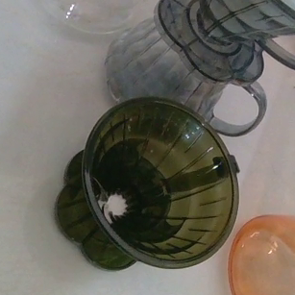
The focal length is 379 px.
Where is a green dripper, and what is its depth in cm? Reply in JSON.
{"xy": [159, 183], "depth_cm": 28.2}
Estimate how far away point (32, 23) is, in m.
0.32
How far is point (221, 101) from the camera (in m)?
0.39
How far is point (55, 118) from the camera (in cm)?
29.4
